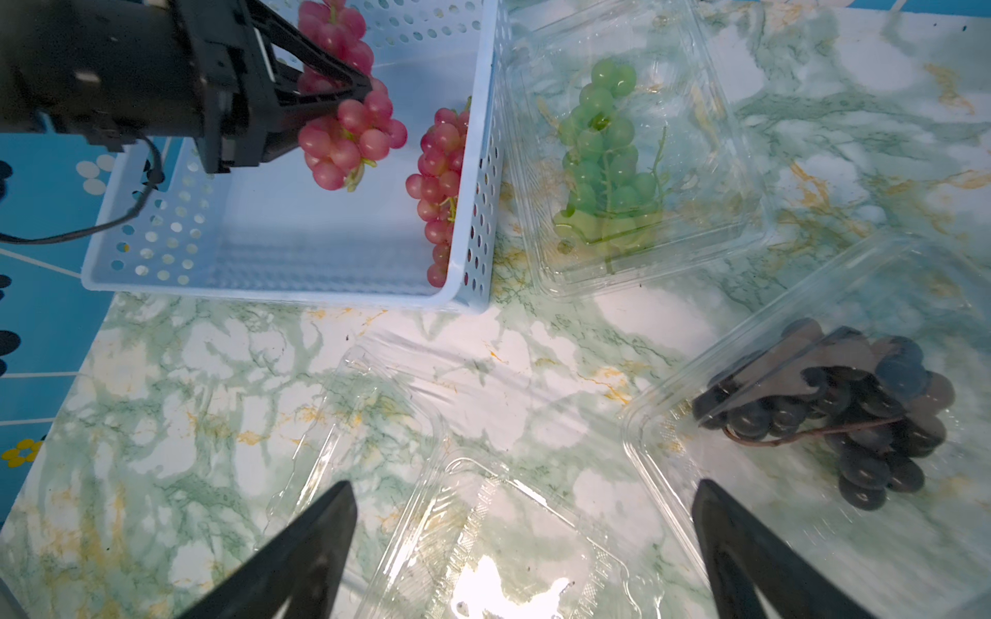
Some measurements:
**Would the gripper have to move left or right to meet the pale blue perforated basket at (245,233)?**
Left.

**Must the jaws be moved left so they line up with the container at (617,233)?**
Nope.

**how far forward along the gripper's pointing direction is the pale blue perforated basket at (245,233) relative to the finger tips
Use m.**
0.280 metres.

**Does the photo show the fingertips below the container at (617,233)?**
Yep.

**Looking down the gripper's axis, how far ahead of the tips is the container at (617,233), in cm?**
17.1 centimetres.

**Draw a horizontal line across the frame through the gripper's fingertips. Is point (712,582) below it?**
Yep.

